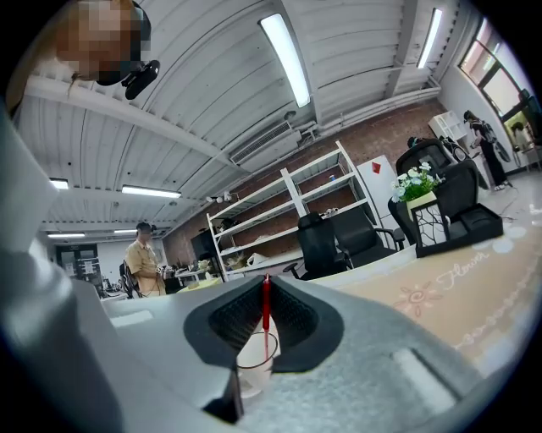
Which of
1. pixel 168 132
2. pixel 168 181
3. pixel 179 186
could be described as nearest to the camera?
pixel 168 132

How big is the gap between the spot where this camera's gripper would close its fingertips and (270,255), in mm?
2854

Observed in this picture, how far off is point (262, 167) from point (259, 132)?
811 millimetres

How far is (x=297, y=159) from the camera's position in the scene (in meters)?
2.636

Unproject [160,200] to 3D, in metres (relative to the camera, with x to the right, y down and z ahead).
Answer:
(-2.901, -0.368, 2.875)

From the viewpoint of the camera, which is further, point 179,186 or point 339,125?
point 179,186

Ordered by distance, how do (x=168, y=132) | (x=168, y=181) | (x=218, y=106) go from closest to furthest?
(x=168, y=132) → (x=218, y=106) → (x=168, y=181)

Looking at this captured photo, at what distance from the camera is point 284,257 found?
7.284 ft

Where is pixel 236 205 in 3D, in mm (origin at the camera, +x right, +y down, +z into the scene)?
(-615, -170, 2520)

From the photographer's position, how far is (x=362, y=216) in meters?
1.347

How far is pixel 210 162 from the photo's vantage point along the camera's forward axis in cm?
227.1

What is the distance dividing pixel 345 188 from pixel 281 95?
1959mm

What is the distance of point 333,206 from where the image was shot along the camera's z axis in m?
2.301

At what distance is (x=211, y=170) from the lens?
2.786 meters

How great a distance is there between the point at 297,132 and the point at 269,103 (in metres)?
0.721

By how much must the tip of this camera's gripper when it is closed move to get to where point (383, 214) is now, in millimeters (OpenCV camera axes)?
(1653, -41, 1347)

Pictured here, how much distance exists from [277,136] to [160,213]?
418.9 cm

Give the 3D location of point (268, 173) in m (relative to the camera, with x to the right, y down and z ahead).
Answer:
(0.035, -0.936, 2.924)

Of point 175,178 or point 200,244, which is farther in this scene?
point 200,244

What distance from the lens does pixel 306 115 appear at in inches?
81.83

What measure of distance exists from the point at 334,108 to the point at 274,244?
3.162 m

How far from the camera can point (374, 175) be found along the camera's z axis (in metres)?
1.512

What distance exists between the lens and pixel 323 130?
2.121 m

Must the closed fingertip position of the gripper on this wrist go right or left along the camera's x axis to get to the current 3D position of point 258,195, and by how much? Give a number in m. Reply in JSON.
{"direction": "left", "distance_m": 0.160}

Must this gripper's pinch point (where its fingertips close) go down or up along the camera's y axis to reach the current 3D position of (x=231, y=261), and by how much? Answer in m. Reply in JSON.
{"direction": "down", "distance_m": 0.955}

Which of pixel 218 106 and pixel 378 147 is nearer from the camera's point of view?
pixel 218 106

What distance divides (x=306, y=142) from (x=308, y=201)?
1256mm
